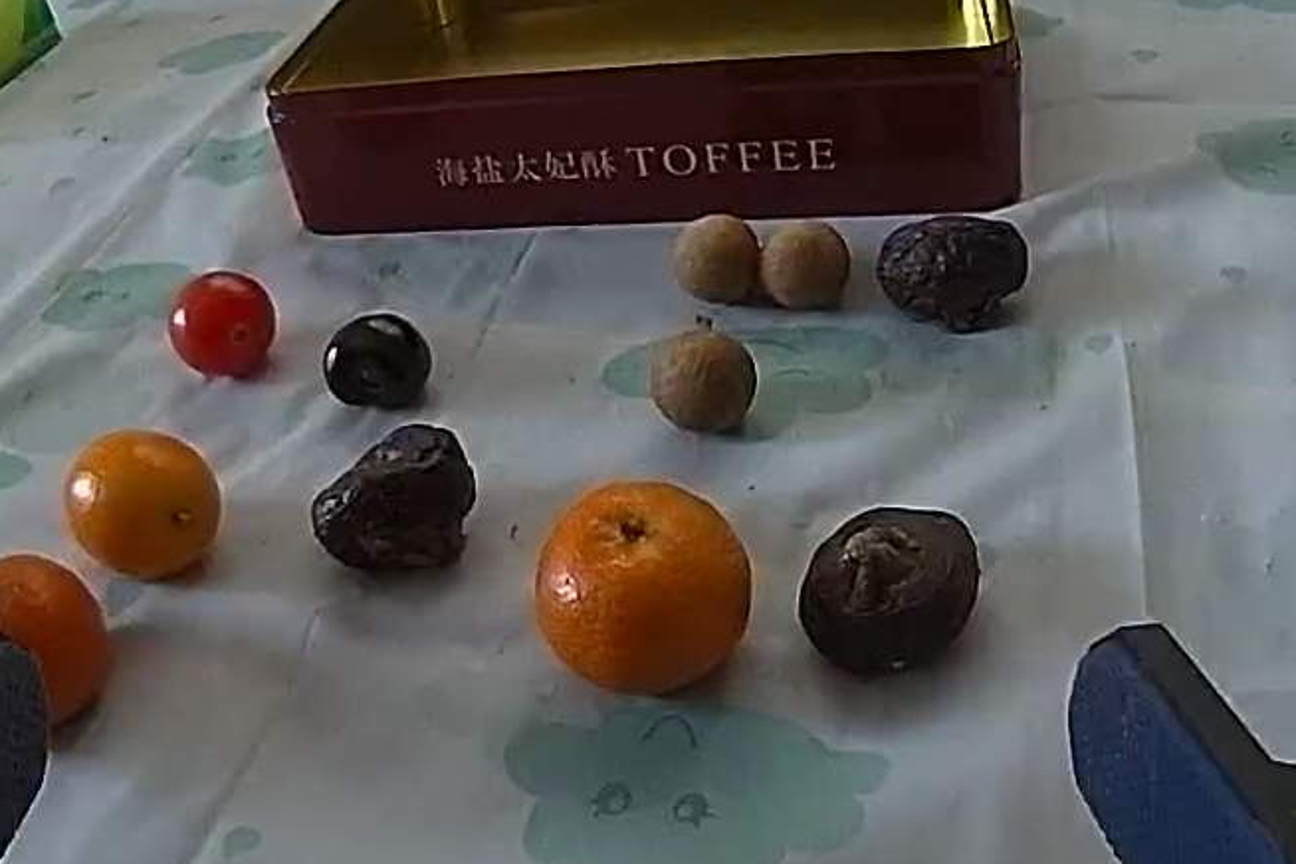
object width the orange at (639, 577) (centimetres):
4
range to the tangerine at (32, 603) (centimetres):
24
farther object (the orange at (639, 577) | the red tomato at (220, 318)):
red tomato
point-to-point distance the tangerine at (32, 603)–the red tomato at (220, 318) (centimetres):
11
